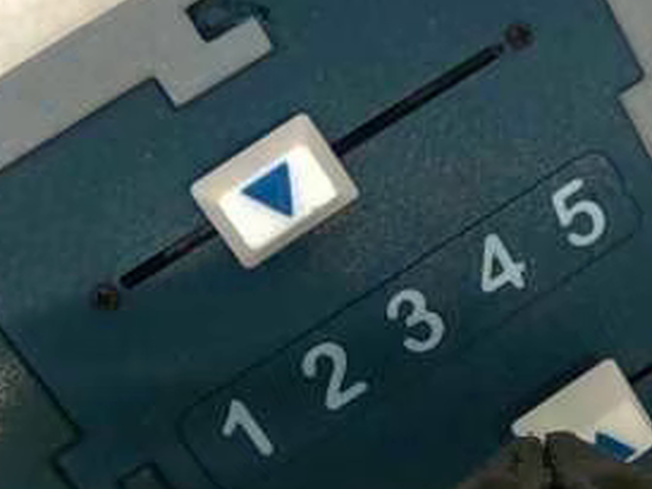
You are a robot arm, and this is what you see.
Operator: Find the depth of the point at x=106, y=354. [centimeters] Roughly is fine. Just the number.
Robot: 15
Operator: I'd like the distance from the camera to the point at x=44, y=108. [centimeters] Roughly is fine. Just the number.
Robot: 15
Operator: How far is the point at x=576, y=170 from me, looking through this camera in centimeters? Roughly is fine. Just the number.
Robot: 16
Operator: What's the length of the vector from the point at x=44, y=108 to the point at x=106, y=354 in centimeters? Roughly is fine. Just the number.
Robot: 4
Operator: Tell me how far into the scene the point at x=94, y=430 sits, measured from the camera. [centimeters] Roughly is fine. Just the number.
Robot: 16
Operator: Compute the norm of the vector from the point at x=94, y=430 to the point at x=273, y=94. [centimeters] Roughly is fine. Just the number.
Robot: 6
